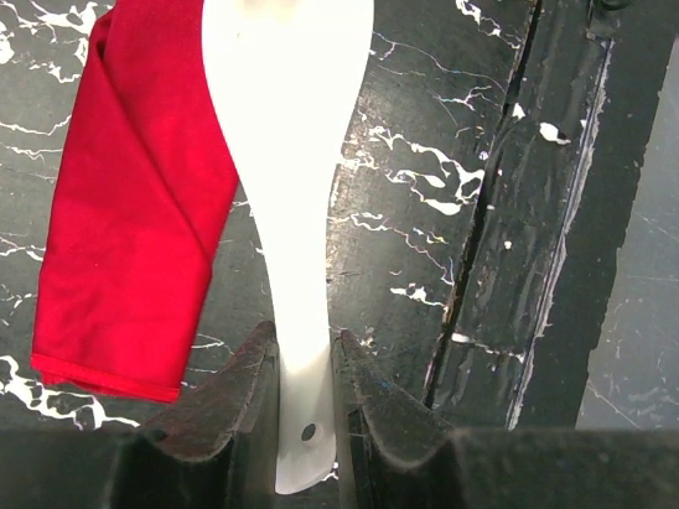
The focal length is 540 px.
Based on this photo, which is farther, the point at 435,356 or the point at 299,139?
the point at 435,356

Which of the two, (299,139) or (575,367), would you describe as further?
(575,367)

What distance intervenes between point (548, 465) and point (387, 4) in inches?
15.09

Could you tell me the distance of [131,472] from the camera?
0.112 ft

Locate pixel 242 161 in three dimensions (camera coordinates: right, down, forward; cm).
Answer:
(-2.3, -2.1, 12.3)

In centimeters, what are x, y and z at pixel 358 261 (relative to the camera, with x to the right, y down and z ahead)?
(1.2, 0.5, 36.0)

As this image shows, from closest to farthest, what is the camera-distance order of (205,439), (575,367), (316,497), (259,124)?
1. (205,439)
2. (259,124)
3. (316,497)
4. (575,367)

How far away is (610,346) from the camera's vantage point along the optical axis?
0.417m

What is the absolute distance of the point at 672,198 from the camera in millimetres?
436

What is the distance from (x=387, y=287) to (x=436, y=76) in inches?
5.96

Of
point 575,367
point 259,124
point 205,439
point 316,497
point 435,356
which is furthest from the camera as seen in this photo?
point 575,367

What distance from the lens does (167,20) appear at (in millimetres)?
297

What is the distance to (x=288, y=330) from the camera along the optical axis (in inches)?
4.99

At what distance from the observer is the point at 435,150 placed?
1.239 ft

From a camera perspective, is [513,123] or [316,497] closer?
[316,497]

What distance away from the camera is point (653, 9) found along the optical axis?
43.4cm

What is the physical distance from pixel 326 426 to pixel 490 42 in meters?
0.344

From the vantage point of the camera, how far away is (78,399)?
309mm

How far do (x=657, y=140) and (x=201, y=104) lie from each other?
35.2 cm

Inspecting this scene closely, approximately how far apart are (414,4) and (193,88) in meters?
0.168

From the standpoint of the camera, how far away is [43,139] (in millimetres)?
306

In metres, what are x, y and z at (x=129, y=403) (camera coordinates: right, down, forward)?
(-0.128, 0.090, 0.316)

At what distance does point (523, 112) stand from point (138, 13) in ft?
0.884
